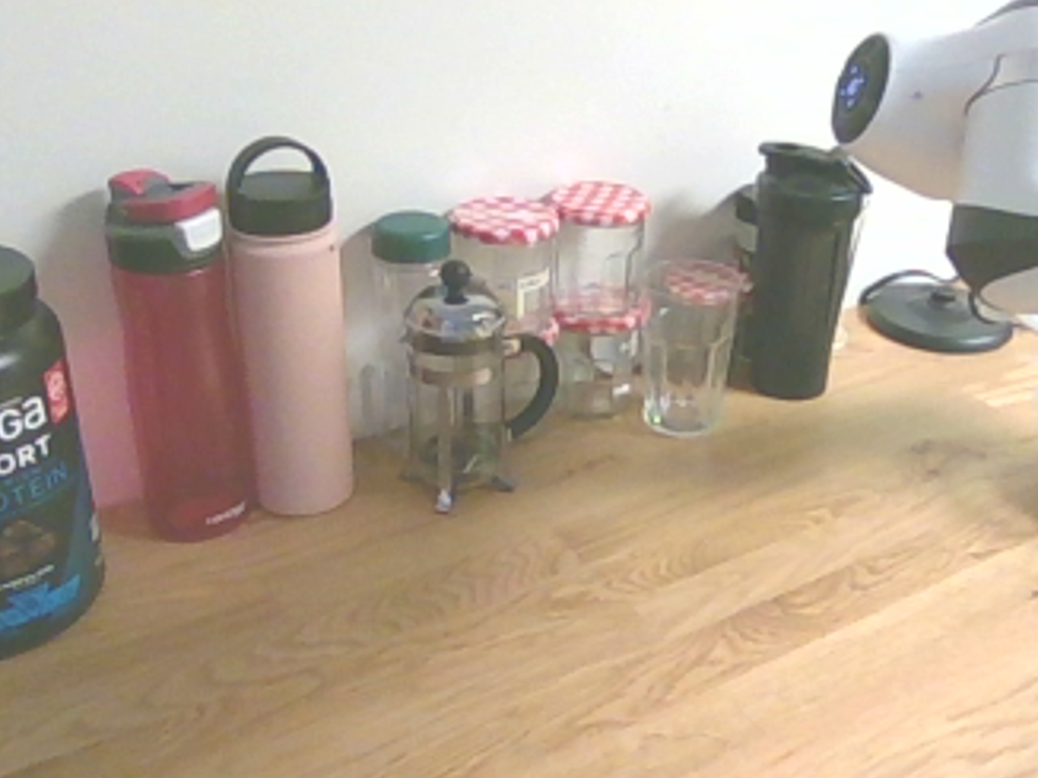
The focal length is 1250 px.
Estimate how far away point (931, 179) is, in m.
0.76
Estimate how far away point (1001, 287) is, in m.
0.68
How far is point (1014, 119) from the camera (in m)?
0.68
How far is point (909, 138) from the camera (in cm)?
73.6
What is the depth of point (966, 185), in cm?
69.6
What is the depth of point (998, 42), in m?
0.70
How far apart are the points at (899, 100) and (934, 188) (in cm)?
7.4
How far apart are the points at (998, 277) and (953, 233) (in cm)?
4.0
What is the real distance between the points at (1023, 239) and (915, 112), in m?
0.12
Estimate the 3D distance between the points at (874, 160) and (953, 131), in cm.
4.9
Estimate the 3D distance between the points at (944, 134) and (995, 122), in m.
0.06
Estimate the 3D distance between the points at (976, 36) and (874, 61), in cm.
6.0
